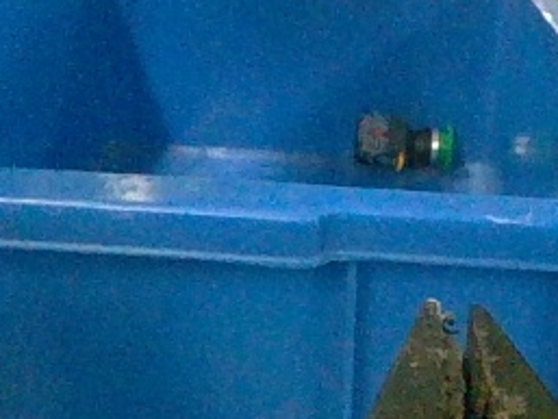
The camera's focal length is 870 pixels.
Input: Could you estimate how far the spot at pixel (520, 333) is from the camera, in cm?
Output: 24.9 cm
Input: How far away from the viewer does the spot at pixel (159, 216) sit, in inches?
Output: 9.1 in
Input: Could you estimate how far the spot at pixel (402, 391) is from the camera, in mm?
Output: 82 mm
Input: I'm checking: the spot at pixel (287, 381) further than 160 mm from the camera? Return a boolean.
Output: True
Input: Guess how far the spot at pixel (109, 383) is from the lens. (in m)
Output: 0.273 m
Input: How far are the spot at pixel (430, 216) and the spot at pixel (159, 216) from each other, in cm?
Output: 7.1 cm
